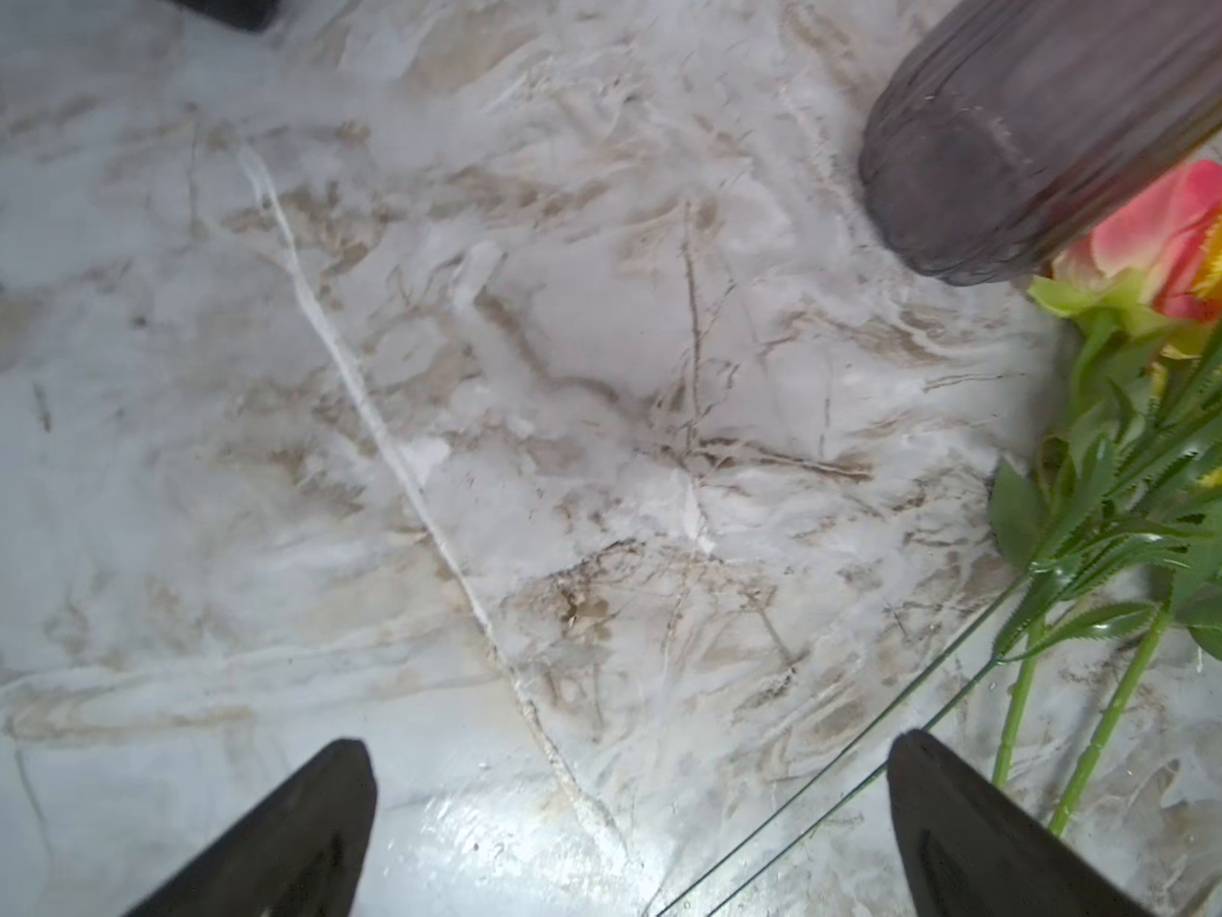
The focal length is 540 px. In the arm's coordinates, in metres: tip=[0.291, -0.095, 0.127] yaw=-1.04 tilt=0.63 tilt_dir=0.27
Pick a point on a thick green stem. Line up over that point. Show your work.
Thick green stem: pixel (1162, 618)
Spot straight below the gripper: (574, 638)
Error right in the picture ≈ 0.261 m
Error up in the picture ≈ 0.001 m
Picture right, in the arm's axes = (cos(yaw), sin(yaw)) = (cos(-1.04), sin(-1.04)) = (0.506, -0.862)
Picture up, in the arm's axes = (-sin(yaw), cos(yaw)) = (0.862, 0.506)
Move = error right · picture right + error up · picture up = 0.261 · (0.506, -0.862) + 0.001 · (0.862, 0.506) = (0.133, -0.224) m
Target = tip + move = (0.291, -0.095) + (0.133, -0.224) = (0.424, -0.319) m
Distance to move = √(0.133² + (-0.224)²) = 0.261 m
Lined up before moving (within 0.02 m)? 0.261 ≥ 0.02, so no
